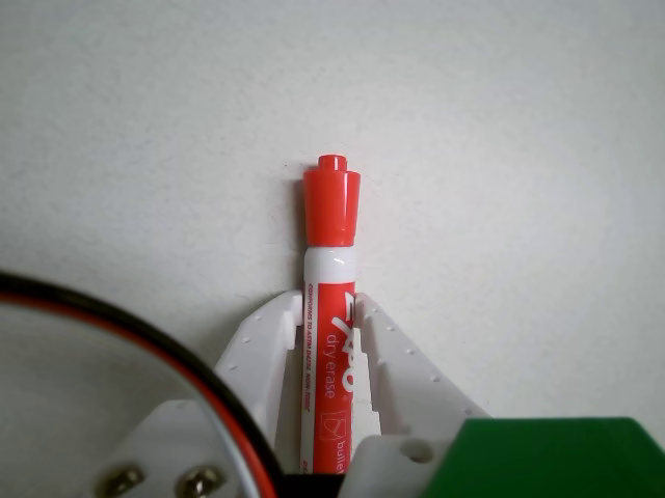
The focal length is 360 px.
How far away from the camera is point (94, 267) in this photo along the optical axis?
0.118 m

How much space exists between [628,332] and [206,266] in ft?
0.596

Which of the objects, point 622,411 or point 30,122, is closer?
point 30,122

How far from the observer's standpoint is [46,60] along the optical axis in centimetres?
11.0

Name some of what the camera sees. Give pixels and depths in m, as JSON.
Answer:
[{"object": "red marker", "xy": [333, 201], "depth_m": 0.123}]

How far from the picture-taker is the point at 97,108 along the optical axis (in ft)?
0.374

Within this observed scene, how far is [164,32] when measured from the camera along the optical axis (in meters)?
0.115

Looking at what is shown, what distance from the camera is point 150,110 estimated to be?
0.117 m

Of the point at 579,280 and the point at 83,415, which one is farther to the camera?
the point at 579,280

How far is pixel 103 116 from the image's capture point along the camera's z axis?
0.376 ft

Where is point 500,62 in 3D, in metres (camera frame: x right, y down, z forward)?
(0.064, -0.073, 0.137)

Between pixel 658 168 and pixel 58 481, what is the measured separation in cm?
26.9

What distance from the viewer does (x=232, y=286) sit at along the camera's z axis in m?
0.127

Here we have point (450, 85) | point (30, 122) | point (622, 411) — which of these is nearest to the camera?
point (30, 122)

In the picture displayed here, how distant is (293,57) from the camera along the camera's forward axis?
123 mm

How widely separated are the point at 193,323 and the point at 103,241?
40mm

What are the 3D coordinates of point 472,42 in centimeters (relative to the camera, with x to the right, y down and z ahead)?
(5.3, -7.9, 13.4)

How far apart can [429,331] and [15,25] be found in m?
0.174
